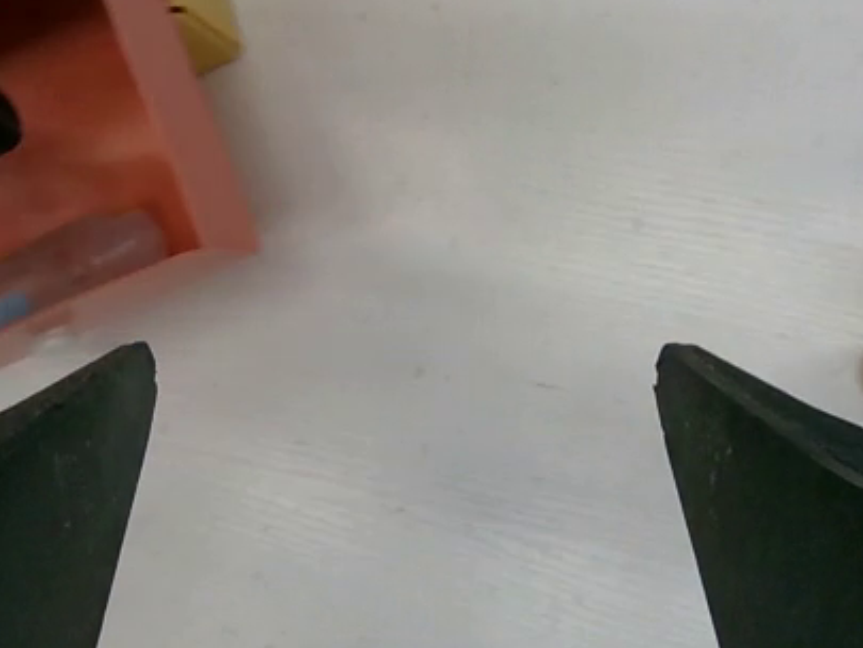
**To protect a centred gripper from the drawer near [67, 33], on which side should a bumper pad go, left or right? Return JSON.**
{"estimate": "left"}

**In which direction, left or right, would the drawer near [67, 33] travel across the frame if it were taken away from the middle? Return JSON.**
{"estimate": "left"}

